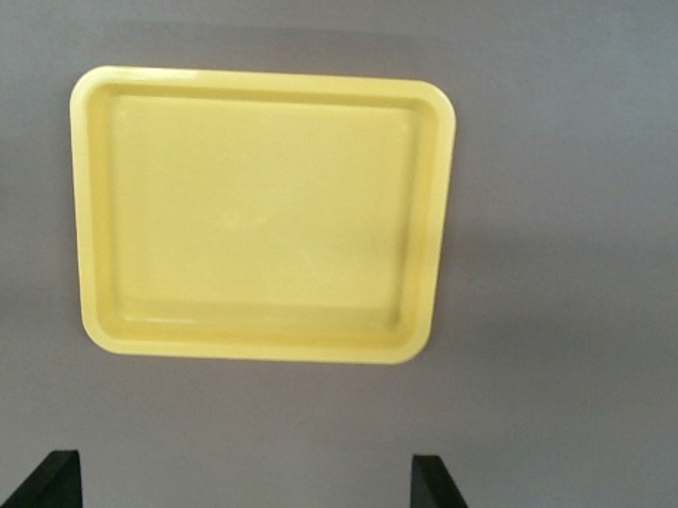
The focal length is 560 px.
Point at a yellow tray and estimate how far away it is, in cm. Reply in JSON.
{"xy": [262, 209], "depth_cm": 53.5}
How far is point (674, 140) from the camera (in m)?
0.519
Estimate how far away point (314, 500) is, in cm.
62.4
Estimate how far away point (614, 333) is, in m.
0.572
